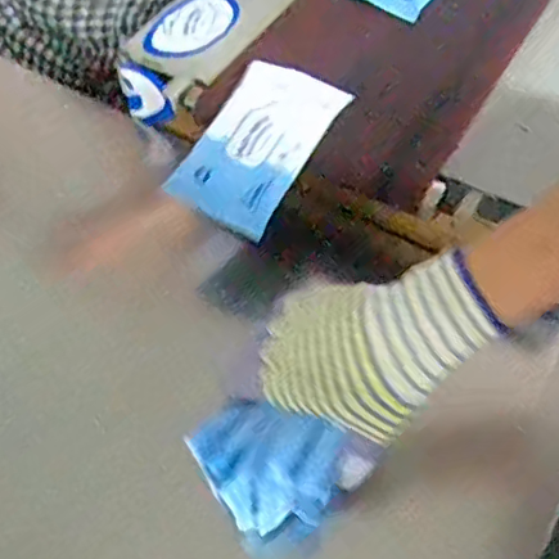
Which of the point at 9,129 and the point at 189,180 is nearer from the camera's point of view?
the point at 189,180

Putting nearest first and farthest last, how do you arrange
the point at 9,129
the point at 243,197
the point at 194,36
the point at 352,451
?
the point at 352,451 → the point at 243,197 → the point at 194,36 → the point at 9,129

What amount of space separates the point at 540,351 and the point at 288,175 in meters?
0.25

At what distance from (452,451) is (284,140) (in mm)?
326

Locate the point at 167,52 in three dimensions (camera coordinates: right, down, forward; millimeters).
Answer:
(-99, -201, 634)

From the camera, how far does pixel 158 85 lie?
646 millimetres

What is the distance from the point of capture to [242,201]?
1.728 feet

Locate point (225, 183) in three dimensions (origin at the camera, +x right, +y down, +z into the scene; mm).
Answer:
(-40, -72, 532)

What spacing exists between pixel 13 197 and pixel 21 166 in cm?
6.4

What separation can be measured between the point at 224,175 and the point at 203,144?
0.03 m

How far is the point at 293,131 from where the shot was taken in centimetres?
53.4

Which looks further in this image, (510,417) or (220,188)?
(510,417)

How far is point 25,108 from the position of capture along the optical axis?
128.4cm

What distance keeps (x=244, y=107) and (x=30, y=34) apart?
19.18 inches

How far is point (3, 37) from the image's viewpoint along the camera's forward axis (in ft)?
3.02

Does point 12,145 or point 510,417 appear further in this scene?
point 12,145

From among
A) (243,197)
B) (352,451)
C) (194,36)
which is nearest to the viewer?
(352,451)

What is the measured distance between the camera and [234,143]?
1.776 ft

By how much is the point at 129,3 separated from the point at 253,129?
1.426 feet

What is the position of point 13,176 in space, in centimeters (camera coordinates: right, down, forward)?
(-48.8, -19.0, 134.2)

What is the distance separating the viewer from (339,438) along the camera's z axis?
426 millimetres

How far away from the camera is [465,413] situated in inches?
24.82

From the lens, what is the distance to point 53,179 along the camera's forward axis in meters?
1.34
